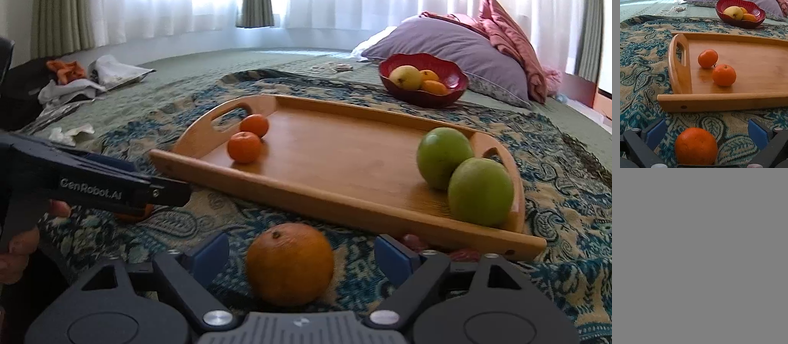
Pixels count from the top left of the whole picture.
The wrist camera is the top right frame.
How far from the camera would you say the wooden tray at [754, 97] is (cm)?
19.8 cm.
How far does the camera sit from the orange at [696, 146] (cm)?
13.2 cm.
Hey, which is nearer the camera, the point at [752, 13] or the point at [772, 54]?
The point at [772, 54].
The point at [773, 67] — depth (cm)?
30.9 cm.
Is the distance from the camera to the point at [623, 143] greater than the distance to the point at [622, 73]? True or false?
False.
